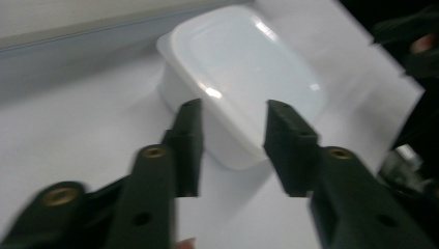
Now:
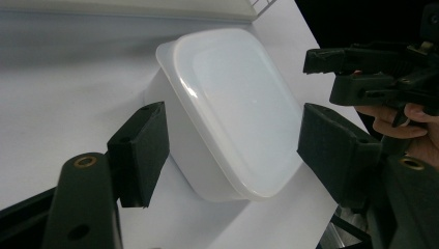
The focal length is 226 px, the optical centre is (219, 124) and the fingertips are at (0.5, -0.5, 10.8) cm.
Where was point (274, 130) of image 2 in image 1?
[284, 92]
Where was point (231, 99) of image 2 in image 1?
[235, 73]
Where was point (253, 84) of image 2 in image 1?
[255, 55]
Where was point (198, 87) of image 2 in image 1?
[201, 69]
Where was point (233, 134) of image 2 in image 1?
[241, 103]
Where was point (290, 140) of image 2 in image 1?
[303, 95]
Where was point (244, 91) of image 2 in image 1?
[247, 63]
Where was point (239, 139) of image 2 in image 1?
[248, 106]
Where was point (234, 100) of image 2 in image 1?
[238, 73]
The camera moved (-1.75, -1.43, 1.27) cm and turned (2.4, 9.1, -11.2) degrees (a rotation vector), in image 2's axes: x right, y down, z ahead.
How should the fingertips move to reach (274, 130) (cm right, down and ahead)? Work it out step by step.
In image 1: (284, 92)
Lens distortion: small
With the camera's turn undone = (284, 92) rotated by (-2.4, -9.1, 11.2) degrees = (250, 112)
Disparity in x = 250 - 274 = -24 px
Pixels from centre = 250 - 219 = 31 px
Depth = (focal length · move right - pixels from centre · move ahead) / disparity = (226 · (-1.75) - 31 · 1.27) / (-24) = (-395.5 - 39.37) / (-24) = -434.87 / (-24) = 18.1 cm
Right of the camera = (x - centre x) · depth / focal length = (274 - 219) · 18.1 / 226 = 4.4 cm
Down from the camera = (y - centre y) · depth / focal length = (130 - 124) · 18.1 / 226 = 0.5 cm
Offset = (right, down, depth) - fingertips = (4.4, 0.5, 18.1) - (0.5, -0.5, 10.8) = (3.9, 1.0, 7.3) cm
Would closing now pinch that exact spot? no
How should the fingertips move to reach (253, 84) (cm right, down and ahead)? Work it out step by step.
In image 1: (255, 55)
Lens distortion: small
With the camera's turn undone = (255, 55) rotated by (-2.4, -9.1, 11.2) degrees = (230, 71)
Disparity in x = 230 - 253 = -23 px
Pixels from centre = 230 - 219 = 11 px
Depth = (focal length · move right - pixels from centre · move ahead) / disparity = (226 · (-1.75) - 11 · 1.27) / (-23) = (-395.5 - 13.97) / (-23) = -409.47 / (-23) = 17.8 cm
Right of the camera = (x - centre x) · depth / focal length = (253 - 219) · 17.8 / 226 = 2.7 cm
Down from the camera = (y - centre y) · depth / focal length = (84 - 124) · 17.8 / 226 = -3.2 cm
Offset = (right, down, depth) - fingertips = (2.7, -3.2, 17.8) - (0.5, -0.5, 10.8) = (2.2, -2.7, 7.0) cm
Would closing now pinch that exact spot? no
